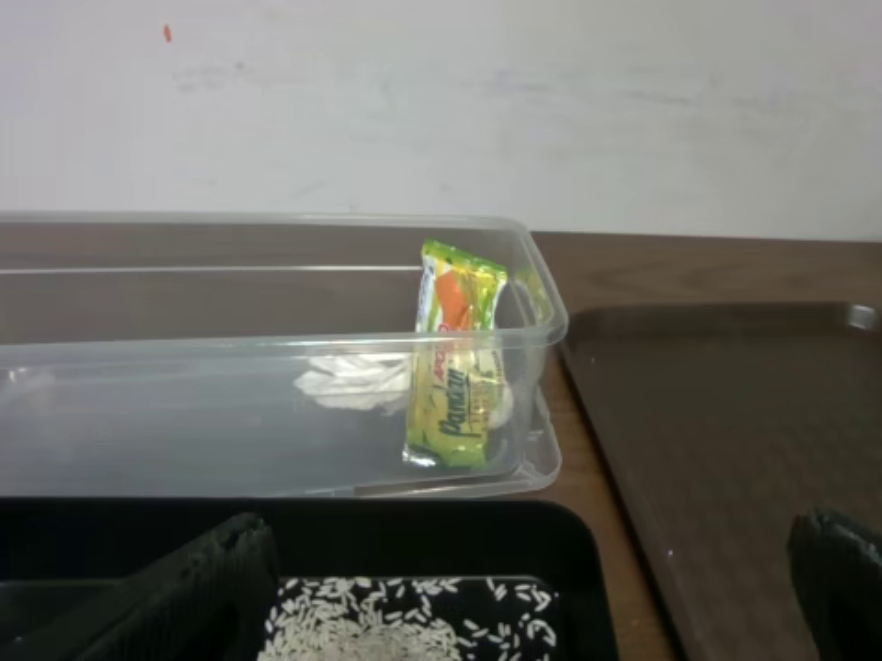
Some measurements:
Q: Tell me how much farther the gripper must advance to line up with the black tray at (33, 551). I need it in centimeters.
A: 10.5 cm forward.
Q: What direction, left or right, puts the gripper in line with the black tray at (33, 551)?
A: That's left.
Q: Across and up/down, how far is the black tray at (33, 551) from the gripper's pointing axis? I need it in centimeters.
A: Move the gripper 20.2 cm left and 11.4 cm down.
